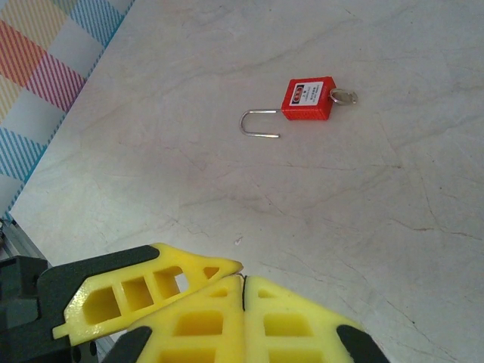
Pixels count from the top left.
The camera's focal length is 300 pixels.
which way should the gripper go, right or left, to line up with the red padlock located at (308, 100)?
right
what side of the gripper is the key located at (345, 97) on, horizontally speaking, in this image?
right
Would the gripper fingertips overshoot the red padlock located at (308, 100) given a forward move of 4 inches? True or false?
False
